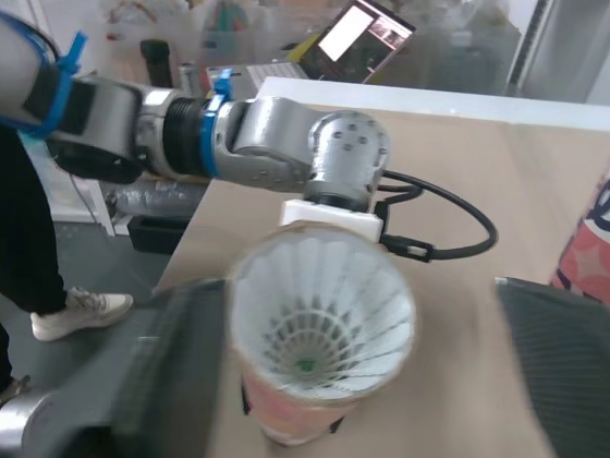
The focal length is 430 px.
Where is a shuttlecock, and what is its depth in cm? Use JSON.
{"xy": [345, 318], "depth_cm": 17.9}
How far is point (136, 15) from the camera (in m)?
1.235
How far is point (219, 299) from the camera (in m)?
0.096
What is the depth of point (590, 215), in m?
0.276
